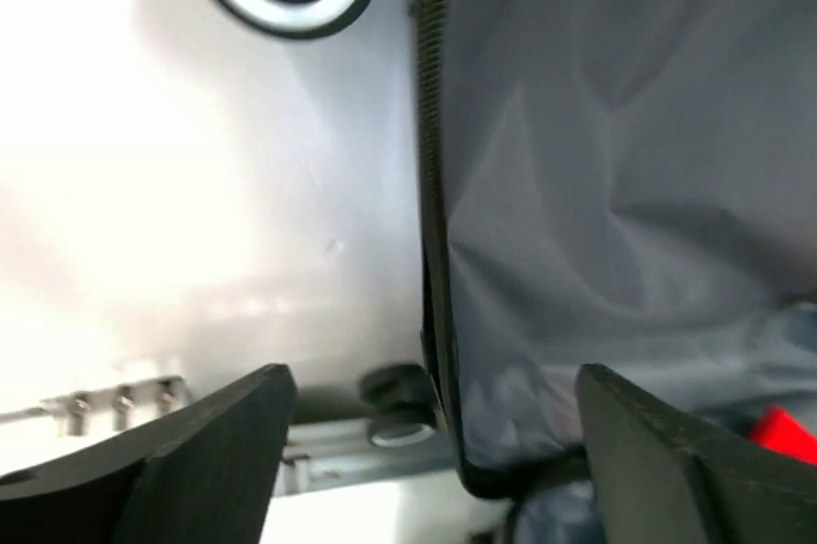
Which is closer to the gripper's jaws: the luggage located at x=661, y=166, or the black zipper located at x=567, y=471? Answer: luggage
